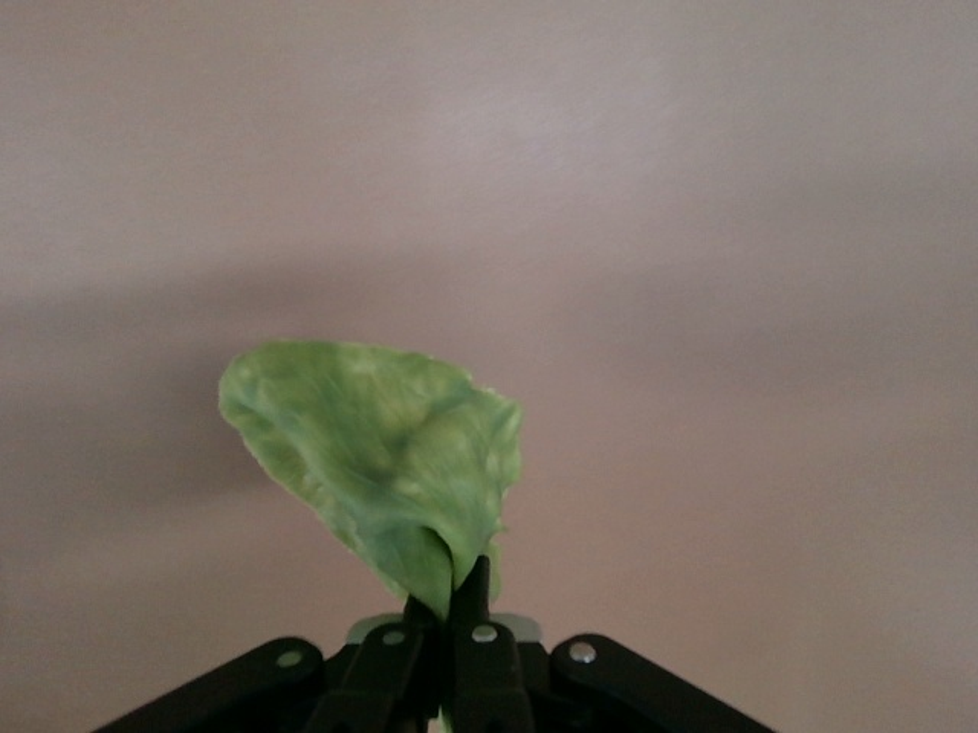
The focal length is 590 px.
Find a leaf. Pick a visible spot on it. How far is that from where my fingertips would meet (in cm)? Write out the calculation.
Where the fingertips would meet: pixel (453, 584), depth ≈ 16.4 cm
Leaf: pixel (381, 458), depth ≈ 14.8 cm
Ahead = object depth − fingertip depth = 14.8 − 16.4 = -1.6 cm
Right of the fingertips ≈ -1.7 cm
Down from the fingertips ≈ -3.7 cm
Total distance = √(ahead² + right² + down²) = √((-1.6)² + (-1.7)² + (-3.7)²) = 4.4 cm
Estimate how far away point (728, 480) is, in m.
0.414
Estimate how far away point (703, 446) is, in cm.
40.4
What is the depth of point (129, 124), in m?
0.308
